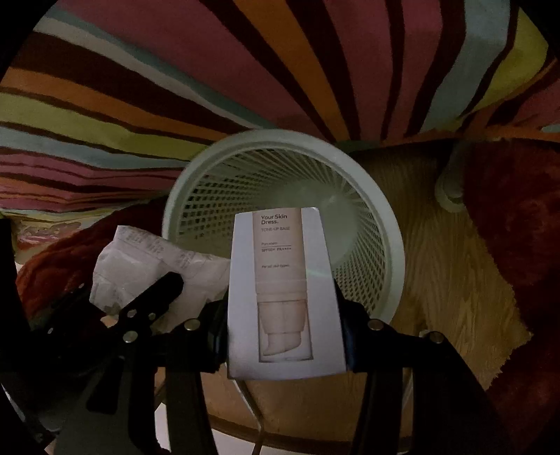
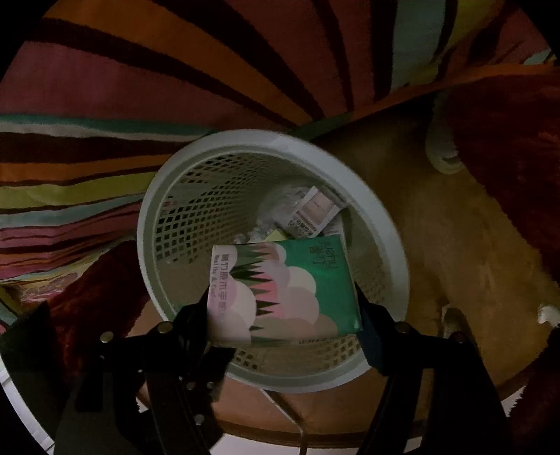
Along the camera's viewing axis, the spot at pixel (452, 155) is 9.1 inches out.
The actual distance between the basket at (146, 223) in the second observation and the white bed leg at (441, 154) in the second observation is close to 15.6 inches.
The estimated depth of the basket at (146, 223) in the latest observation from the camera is 7.2 inches.
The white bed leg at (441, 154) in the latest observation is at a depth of 9.7 inches.
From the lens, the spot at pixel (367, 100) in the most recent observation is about 6.5 inches away.
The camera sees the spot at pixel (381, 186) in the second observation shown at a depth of 13.0 inches.
